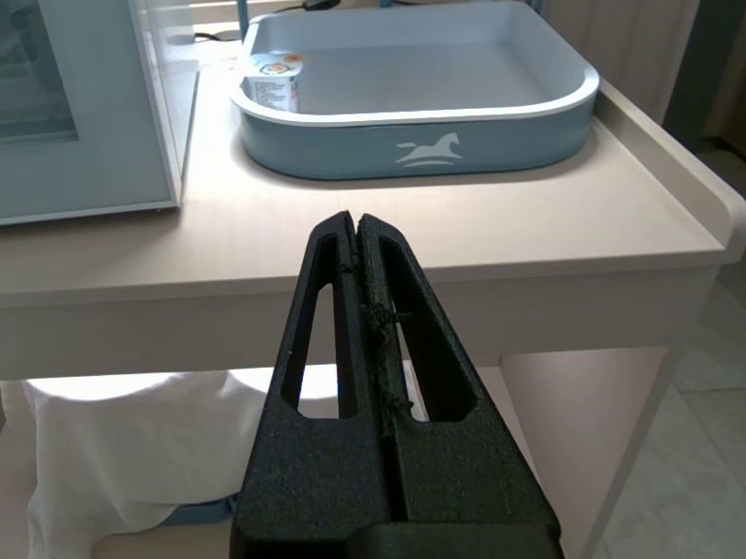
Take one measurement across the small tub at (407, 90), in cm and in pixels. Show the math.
Real size ~ 32.5 cm
Opposite edges: (233, 99), (598, 81)
Apparent size = sqrt((598 - 233)**2 + (99 - 81)**2) = 365 px
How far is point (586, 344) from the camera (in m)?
0.496
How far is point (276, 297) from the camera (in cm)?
44.5
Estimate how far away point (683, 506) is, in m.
1.203
